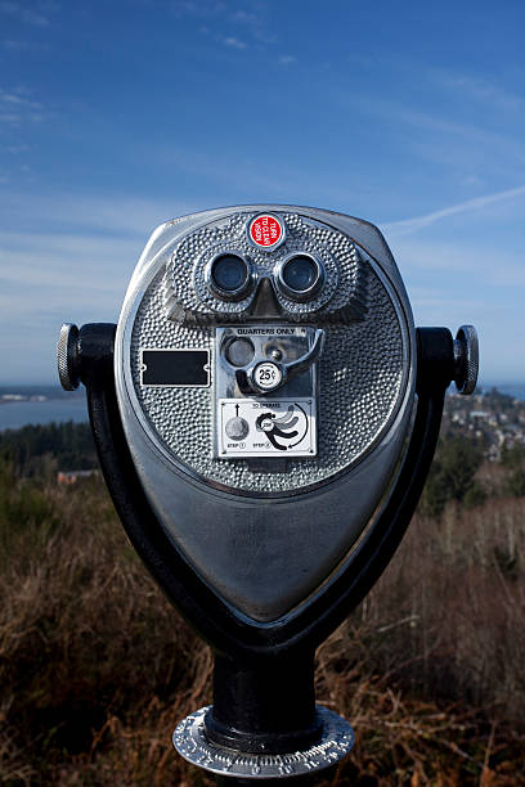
length (the screw on handle at (466,359)) (centimetres):
7.1
the binocular lens at (300,277) grip opening (centimetres):
4.6
measured depth of the binocular lens at (300,277) (centimetres):
111.9
est. length of the coin-operated binoculars (centimetres):
54.9
est. distance the black pedestal stand at (255,652) to the coin-operated binoculars at (265,452) (centimetres):
20.2
the circular base plate long side (centimetres):
17.0
